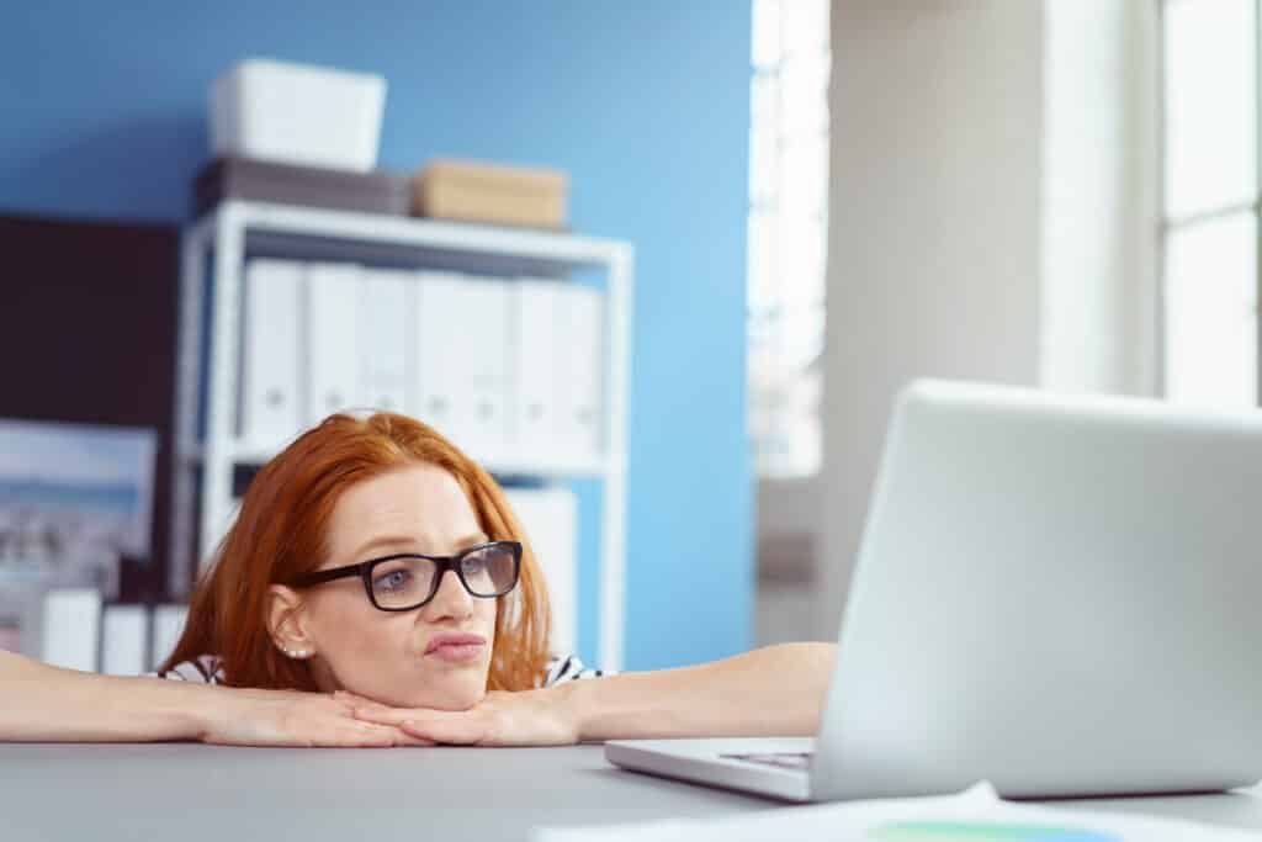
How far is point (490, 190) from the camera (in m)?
3.495
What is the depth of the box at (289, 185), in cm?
344.1
